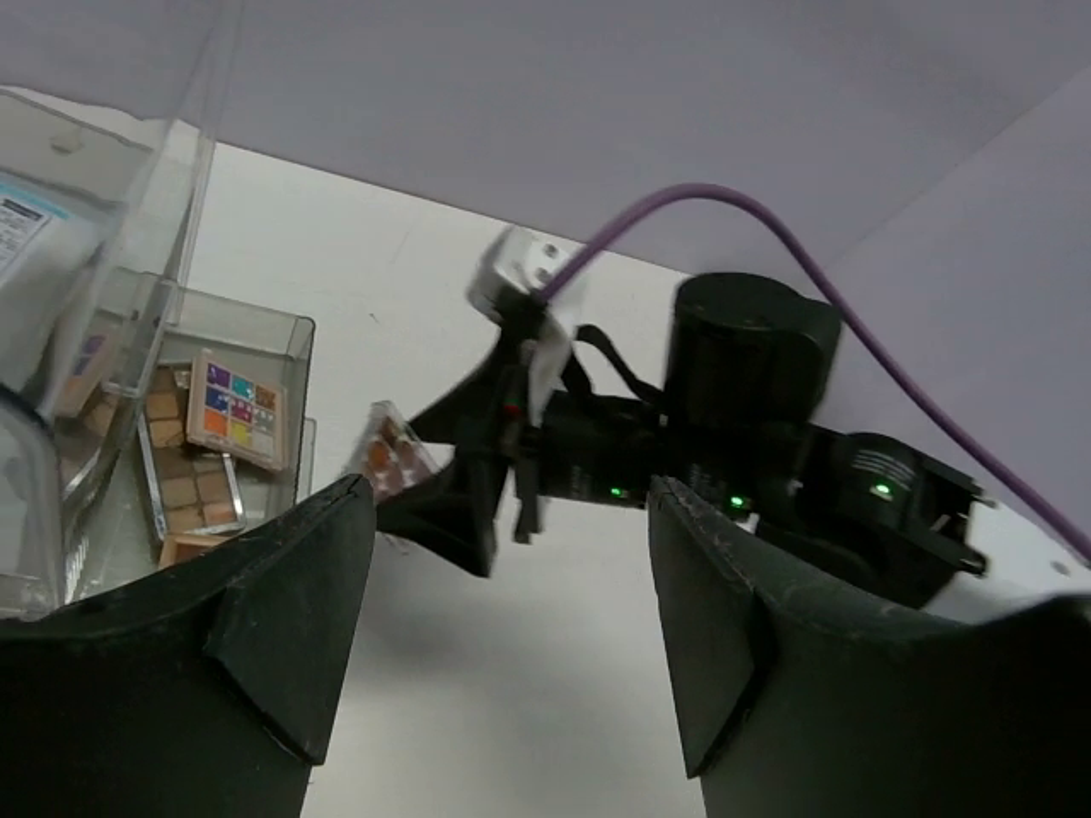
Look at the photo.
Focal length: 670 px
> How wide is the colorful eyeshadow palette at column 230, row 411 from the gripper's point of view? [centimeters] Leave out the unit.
6.9
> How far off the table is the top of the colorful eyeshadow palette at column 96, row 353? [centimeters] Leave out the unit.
15.5
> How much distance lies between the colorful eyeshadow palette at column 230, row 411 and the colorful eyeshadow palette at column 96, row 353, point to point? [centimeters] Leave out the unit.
14.3
